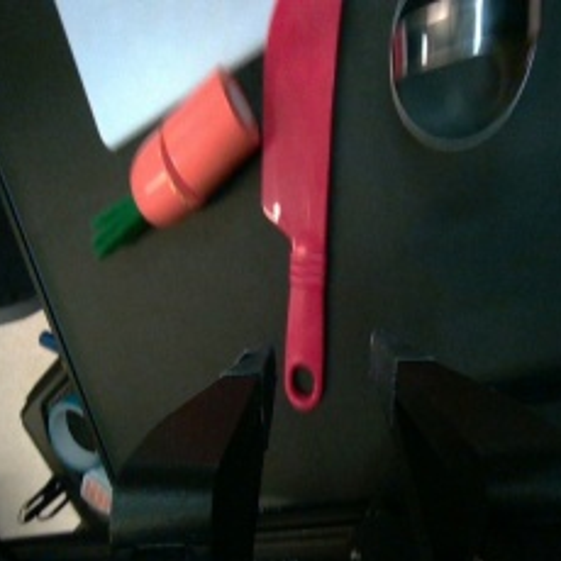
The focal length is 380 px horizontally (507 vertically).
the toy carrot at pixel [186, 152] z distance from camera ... 199 millimeters
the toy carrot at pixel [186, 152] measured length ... 122 millimeters
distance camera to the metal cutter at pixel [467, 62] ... 171 millimeters
